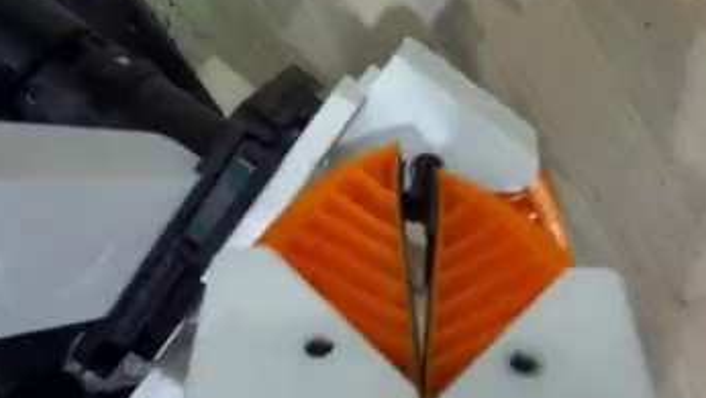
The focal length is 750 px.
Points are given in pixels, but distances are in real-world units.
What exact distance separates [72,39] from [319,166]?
0.088 meters

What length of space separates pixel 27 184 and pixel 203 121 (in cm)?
7.0

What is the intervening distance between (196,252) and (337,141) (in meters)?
0.052

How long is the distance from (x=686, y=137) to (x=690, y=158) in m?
0.011

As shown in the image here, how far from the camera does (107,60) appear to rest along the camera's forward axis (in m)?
0.232

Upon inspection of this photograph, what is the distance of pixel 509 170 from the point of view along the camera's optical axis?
0.211 meters

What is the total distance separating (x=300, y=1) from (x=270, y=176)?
7.85 inches

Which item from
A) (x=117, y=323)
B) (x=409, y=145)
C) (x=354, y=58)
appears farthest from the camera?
(x=354, y=58)

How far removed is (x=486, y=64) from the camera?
371mm

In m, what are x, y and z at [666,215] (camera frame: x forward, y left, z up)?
(0.378, -0.163, -0.009)

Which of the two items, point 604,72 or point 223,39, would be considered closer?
point 604,72

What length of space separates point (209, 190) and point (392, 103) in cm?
5.7

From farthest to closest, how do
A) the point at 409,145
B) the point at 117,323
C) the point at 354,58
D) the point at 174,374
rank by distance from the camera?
the point at 354,58 > the point at 174,374 > the point at 117,323 > the point at 409,145

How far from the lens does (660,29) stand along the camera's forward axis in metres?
0.341

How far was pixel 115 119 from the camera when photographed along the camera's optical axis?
224mm

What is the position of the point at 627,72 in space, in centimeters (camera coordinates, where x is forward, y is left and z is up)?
(35.3, -13.5, 6.2)

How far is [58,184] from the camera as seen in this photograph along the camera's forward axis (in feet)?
0.578

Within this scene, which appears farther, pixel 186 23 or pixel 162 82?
pixel 186 23

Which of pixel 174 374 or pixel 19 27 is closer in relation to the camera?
pixel 19 27

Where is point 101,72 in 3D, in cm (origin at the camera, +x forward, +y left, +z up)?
(22.7, 7.5, 3.8)

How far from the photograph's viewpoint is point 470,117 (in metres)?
0.202

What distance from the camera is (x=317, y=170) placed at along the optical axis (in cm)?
20.8

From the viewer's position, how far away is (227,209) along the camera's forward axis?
21.2cm
